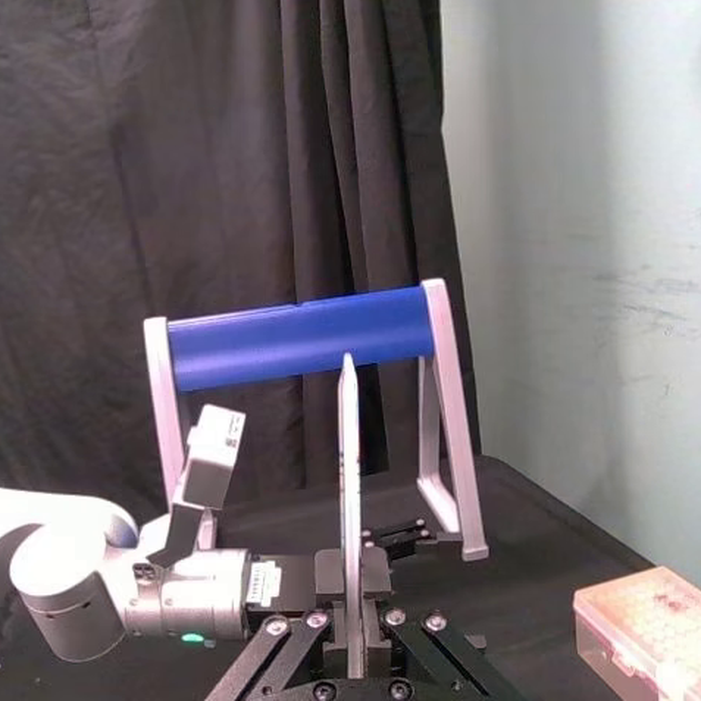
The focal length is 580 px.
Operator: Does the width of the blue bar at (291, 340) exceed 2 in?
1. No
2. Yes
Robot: 2
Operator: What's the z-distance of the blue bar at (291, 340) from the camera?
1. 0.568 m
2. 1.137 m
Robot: 1
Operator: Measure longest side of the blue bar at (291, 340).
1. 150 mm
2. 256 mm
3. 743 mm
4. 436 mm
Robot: 2
